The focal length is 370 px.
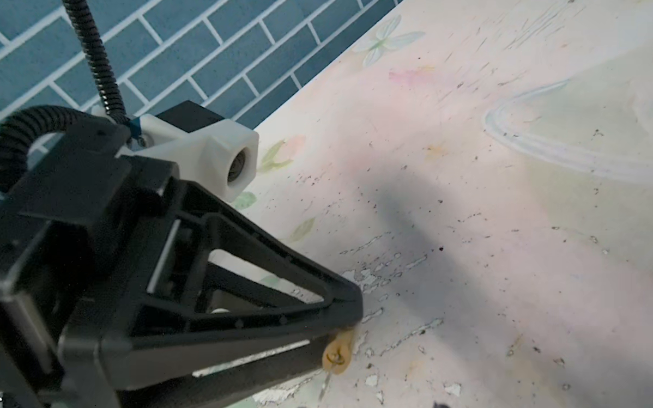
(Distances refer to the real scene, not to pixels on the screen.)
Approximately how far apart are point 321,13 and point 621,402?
0.579 meters

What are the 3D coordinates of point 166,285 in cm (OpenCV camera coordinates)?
(-4.9, 2.4, 12.0)

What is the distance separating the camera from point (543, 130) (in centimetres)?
26.2

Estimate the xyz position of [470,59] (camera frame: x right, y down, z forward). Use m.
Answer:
(0.150, -0.139, 0.368)

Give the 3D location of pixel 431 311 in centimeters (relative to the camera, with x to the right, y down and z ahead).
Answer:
(6.6, 6.2, 22.0)

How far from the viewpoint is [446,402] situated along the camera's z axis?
18.3cm

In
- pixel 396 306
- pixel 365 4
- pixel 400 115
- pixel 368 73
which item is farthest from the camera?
pixel 365 4

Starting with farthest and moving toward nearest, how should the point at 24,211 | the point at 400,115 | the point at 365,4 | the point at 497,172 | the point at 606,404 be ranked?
the point at 365,4 > the point at 400,115 > the point at 497,172 > the point at 606,404 > the point at 24,211

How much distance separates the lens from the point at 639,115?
227 mm

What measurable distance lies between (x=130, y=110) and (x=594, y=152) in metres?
0.528

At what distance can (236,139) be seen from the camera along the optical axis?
197 millimetres

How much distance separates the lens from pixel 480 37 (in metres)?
0.385

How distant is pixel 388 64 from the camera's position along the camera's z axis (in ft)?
1.480

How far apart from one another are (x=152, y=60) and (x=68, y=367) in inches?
19.12

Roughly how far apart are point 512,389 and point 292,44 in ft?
1.752

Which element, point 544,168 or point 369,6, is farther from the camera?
point 369,6

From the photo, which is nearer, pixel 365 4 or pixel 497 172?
pixel 497 172

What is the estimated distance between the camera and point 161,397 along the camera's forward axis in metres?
0.127

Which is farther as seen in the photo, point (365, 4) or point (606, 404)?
point (365, 4)

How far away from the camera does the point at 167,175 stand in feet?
0.434

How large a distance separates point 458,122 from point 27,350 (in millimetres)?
308

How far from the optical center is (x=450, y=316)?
8.31 inches

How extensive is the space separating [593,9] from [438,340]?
0.322 metres
